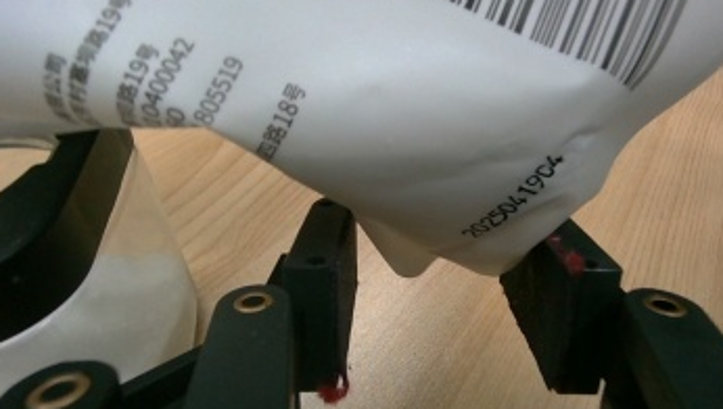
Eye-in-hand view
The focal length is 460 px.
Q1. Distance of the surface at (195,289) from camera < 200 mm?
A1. yes

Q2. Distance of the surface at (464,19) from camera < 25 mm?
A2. no

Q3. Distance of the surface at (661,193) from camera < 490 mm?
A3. yes

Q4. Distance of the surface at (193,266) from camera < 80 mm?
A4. no

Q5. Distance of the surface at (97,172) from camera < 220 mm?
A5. yes

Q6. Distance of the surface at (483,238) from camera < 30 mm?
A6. no

